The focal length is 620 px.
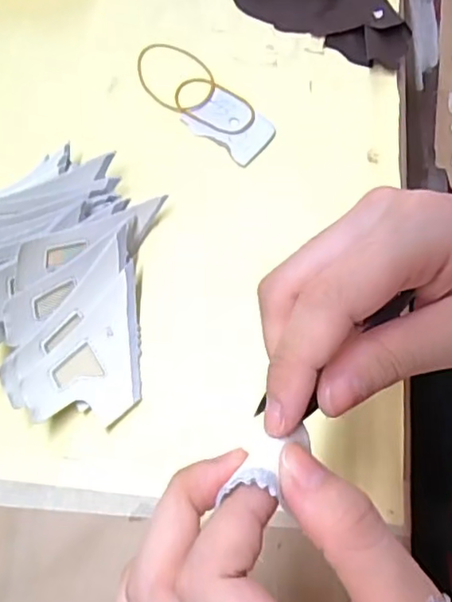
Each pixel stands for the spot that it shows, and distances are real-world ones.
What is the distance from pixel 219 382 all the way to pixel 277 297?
128mm

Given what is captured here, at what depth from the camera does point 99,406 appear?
312mm

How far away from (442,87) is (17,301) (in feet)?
1.699

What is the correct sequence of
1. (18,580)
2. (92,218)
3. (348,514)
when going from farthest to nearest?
(92,218)
(18,580)
(348,514)

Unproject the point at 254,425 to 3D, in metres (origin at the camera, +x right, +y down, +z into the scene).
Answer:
(0.014, 0.061, 0.316)

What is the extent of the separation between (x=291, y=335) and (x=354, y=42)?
279 mm

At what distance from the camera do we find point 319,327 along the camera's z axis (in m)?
0.180

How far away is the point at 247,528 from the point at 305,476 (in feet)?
0.072

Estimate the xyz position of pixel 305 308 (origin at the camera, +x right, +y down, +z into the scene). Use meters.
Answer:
(0.024, 0.002, 0.183)

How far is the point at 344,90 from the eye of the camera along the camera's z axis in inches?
14.98

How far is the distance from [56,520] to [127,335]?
9.2cm

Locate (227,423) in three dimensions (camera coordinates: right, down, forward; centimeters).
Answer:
(0.1, 6.0, 31.7)

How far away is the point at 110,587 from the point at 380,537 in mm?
167

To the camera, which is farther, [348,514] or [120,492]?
[120,492]

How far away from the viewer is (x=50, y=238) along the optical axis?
0.310m

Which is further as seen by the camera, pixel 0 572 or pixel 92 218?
pixel 92 218

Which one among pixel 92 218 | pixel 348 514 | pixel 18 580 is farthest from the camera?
pixel 92 218

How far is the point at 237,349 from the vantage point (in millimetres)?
335

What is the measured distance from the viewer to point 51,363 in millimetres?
305

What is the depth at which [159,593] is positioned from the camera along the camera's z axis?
0.554 feet

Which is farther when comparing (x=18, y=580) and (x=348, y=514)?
(x=18, y=580)

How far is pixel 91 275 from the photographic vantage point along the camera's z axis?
1.050ft

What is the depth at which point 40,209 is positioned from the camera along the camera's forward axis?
1.058 ft
